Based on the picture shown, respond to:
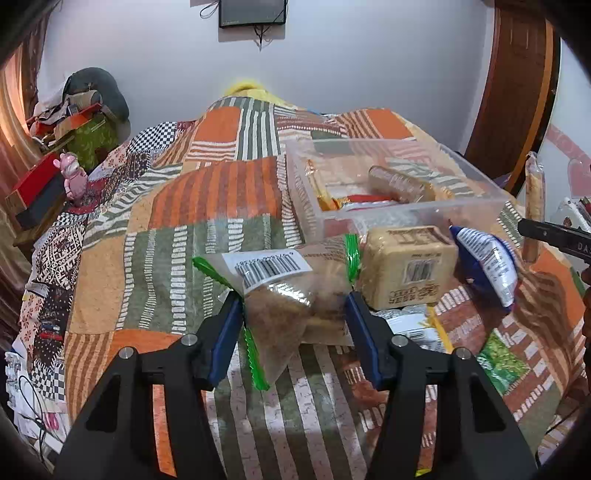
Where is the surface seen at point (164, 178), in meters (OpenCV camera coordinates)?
(-0.277, -0.127, 0.405)

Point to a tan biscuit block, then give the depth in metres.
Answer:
(406, 265), 0.149 metres

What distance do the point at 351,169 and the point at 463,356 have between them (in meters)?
0.284

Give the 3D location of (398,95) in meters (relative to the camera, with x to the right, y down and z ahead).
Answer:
(0.800, -1.124, 1.393)

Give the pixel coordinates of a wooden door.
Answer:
(517, 73)

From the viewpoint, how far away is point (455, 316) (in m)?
0.159

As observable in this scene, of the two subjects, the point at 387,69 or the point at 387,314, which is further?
the point at 387,69

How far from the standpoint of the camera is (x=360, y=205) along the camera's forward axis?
238 mm

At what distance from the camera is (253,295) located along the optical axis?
4.11 inches

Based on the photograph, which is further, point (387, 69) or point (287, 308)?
point (387, 69)

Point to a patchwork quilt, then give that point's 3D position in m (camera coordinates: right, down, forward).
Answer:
(185,221), at (-0.129, -0.020, 0.240)

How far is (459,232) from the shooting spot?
0.178 m

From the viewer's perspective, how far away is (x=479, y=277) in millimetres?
157

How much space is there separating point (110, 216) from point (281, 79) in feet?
4.657

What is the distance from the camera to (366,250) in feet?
0.546

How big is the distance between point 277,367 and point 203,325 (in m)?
0.054

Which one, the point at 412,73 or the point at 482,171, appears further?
the point at 482,171

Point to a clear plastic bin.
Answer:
(388, 184)

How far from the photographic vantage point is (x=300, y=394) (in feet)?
0.444

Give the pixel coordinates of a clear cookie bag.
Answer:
(292, 292)

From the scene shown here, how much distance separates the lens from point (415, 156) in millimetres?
293

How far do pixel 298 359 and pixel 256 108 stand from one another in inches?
28.02

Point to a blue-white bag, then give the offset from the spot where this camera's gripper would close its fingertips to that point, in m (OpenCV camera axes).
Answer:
(488,261), offset (0.174, -0.014, 0.020)
